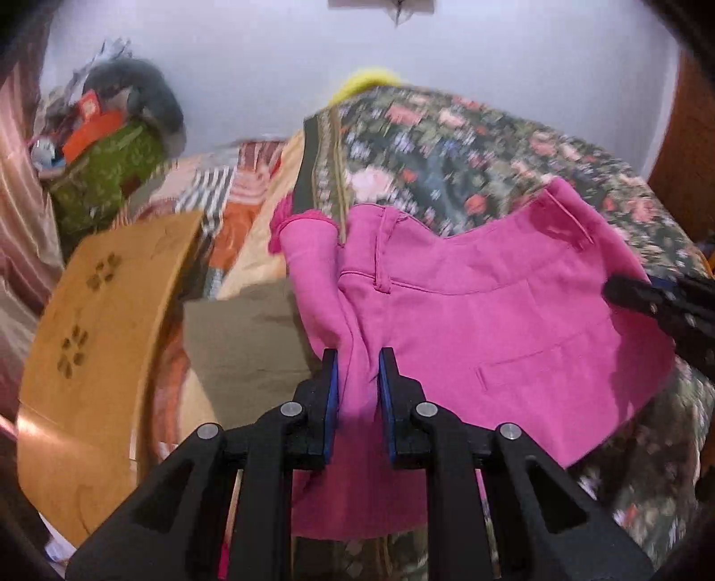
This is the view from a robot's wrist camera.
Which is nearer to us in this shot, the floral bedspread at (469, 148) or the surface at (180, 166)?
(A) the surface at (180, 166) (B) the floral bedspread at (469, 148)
(B)
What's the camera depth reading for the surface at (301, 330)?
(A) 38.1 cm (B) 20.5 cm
(B)
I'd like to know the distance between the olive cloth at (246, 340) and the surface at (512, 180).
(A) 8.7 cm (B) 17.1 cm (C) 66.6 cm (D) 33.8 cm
(D)
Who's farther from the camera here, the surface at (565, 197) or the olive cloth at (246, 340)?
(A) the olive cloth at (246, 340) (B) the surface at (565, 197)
(A)
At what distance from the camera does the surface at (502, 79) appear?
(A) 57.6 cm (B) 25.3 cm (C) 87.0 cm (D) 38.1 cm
(C)
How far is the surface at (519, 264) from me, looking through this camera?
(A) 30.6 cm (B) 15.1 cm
(B)
